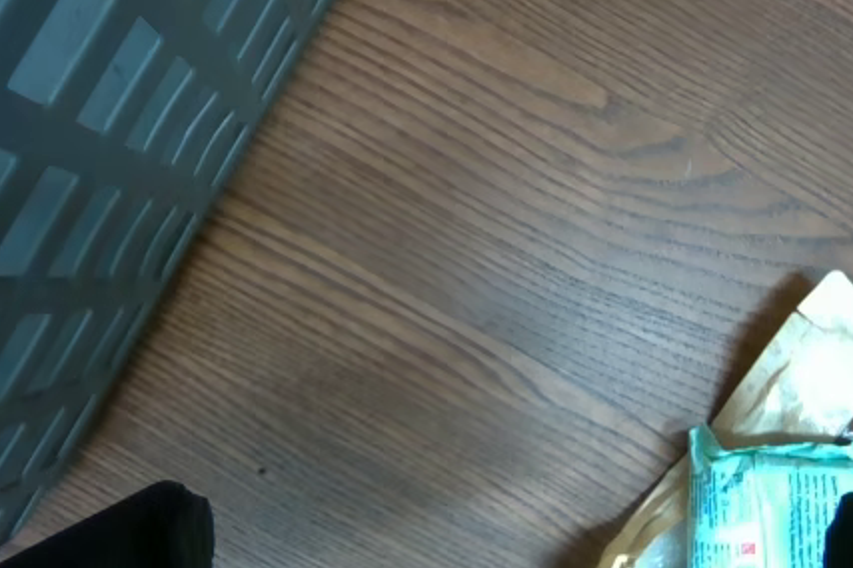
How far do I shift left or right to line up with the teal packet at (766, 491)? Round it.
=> 10 centimeters to the right
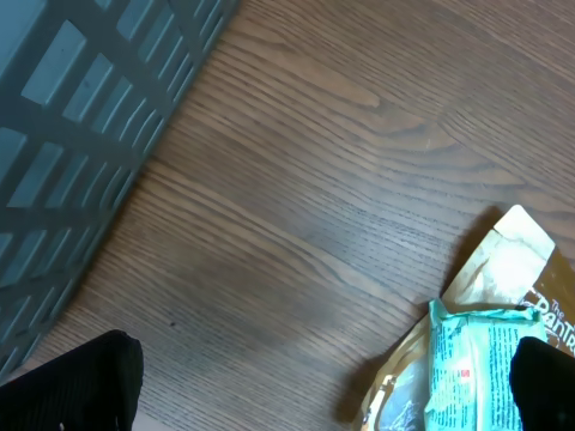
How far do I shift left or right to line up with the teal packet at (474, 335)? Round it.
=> 10 centimeters to the right
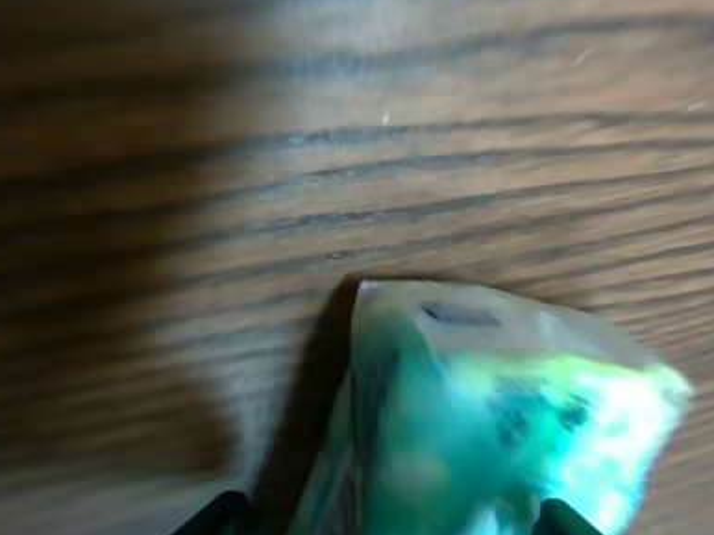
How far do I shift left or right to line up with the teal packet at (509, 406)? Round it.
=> 2 centimeters to the right
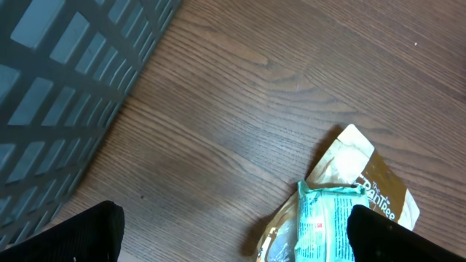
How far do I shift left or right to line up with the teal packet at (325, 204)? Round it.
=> 10 centimeters to the right
